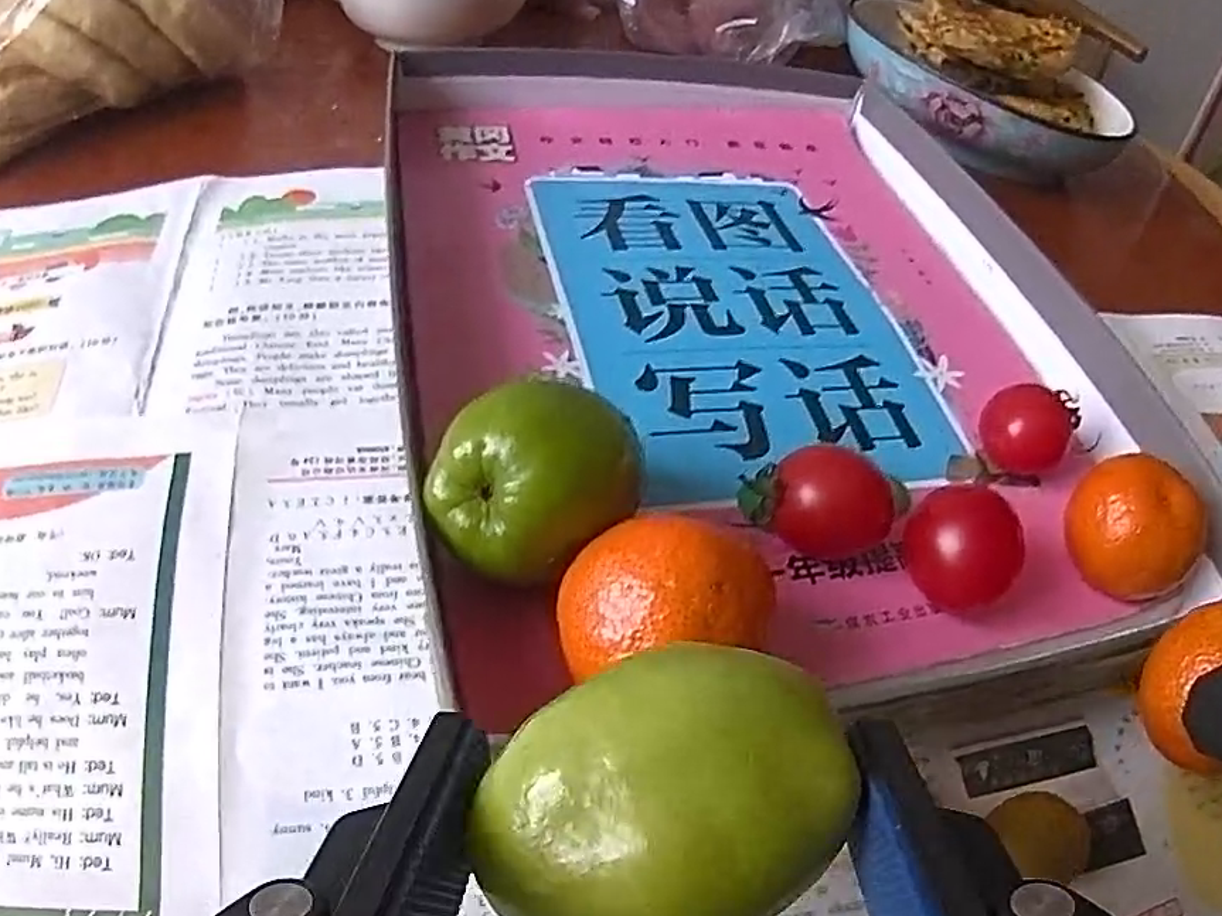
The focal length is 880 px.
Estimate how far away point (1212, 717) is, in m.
0.145
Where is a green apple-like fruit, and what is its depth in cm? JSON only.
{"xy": [661, 817], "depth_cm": 9.3}
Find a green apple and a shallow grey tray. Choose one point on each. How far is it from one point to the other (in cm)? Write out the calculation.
Green apple: at (528, 473), depth ≈ 16.7 cm
Shallow grey tray: at (984, 220), depth ≈ 32.3 cm
Gap in the image plane ≈ 18.9 cm
Depth gap = 32.3 - 16.7 = 15.6 cm
Distance = sqrt(gap in the image plane^2 + depth gap^2) = sqrt(18.9^2 + 15.6^2) = 24.5 cm
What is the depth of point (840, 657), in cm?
20.4
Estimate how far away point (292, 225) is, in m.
0.291
